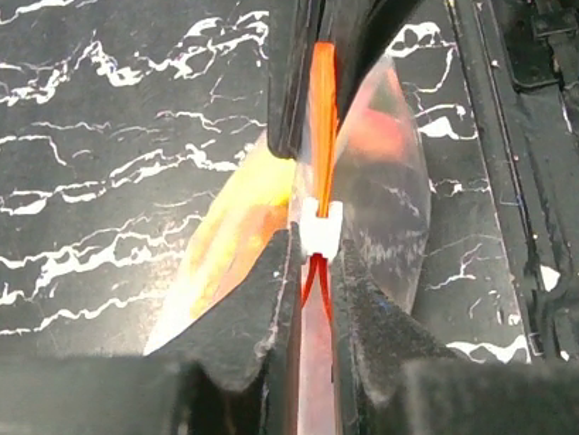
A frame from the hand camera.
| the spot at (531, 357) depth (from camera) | 353 mm |
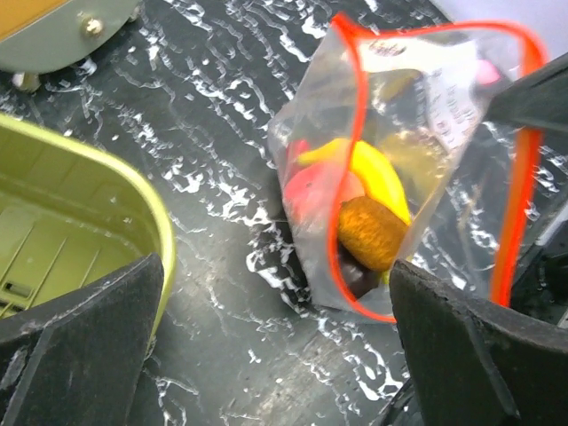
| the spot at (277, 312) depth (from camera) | 403 mm |
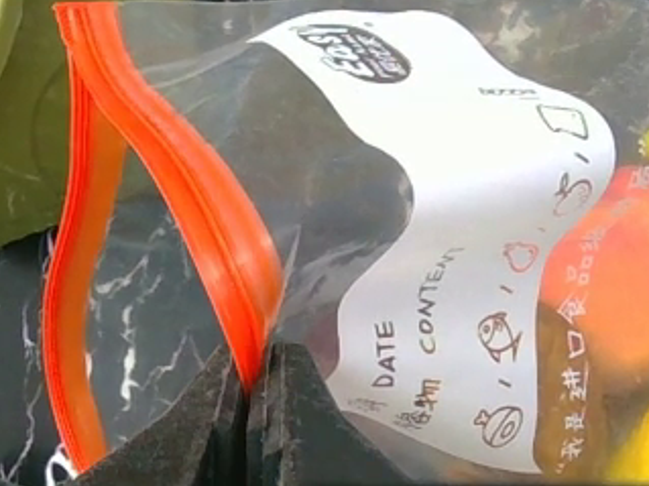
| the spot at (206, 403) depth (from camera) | 115 mm |
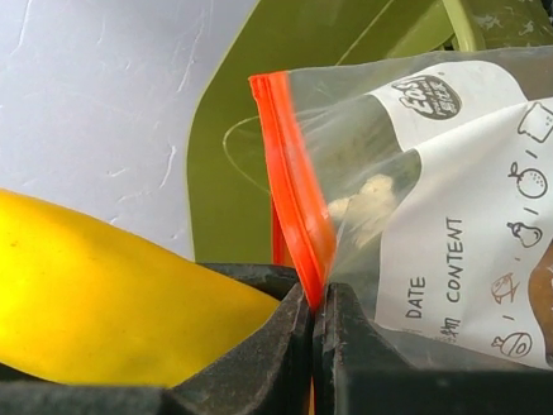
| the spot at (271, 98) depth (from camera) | 180 mm |
